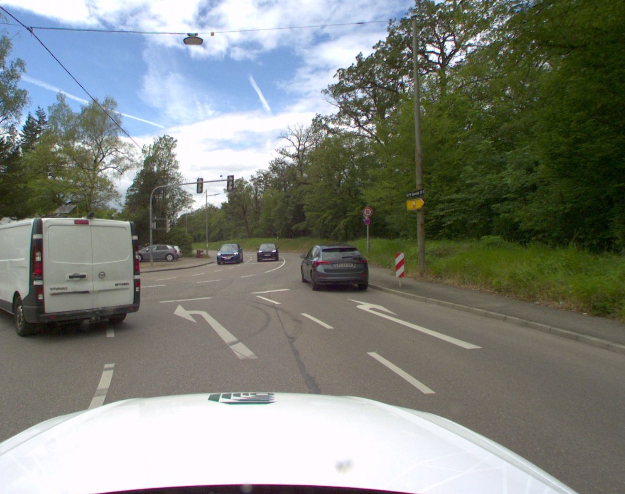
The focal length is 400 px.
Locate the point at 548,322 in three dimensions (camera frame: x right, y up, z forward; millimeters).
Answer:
(3834, -1249, 7745)

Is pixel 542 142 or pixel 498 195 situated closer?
pixel 542 142

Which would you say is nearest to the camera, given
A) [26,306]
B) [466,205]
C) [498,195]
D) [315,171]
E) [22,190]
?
[26,306]

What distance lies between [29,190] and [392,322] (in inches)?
1243

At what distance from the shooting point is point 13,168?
88.6 ft

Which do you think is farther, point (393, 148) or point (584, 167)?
point (393, 148)

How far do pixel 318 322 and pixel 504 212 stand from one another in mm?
13144

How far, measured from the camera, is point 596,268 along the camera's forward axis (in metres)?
9.53

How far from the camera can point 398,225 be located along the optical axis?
38.2 m

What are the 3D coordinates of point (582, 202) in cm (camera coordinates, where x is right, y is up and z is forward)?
(925, 159, 1645)

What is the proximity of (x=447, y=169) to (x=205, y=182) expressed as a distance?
13.8m

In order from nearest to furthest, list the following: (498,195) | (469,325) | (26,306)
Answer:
(26,306) < (469,325) < (498,195)

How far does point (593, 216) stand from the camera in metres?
15.4

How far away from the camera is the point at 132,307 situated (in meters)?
6.36

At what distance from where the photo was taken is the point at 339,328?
23.2 ft

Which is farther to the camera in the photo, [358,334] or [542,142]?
[542,142]

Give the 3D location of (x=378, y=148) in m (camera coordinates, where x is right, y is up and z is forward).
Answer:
(3.37, 5.37, 23.37)

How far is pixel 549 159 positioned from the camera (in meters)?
13.9

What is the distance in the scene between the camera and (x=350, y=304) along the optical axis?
10.0 meters

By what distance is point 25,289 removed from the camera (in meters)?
5.57

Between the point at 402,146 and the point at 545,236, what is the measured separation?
9.24 meters

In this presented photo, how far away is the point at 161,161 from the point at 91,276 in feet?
142

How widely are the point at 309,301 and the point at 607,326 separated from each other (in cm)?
555
